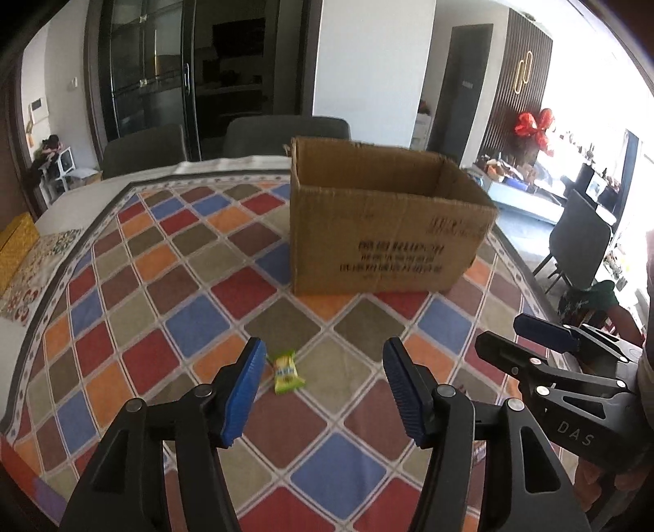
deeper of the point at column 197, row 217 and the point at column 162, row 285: the point at column 197, row 217
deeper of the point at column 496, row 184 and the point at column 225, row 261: the point at column 496, row 184
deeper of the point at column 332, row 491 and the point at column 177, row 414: the point at column 332, row 491
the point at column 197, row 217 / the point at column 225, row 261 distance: 14.9cm
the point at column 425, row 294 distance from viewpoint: 33.2cm
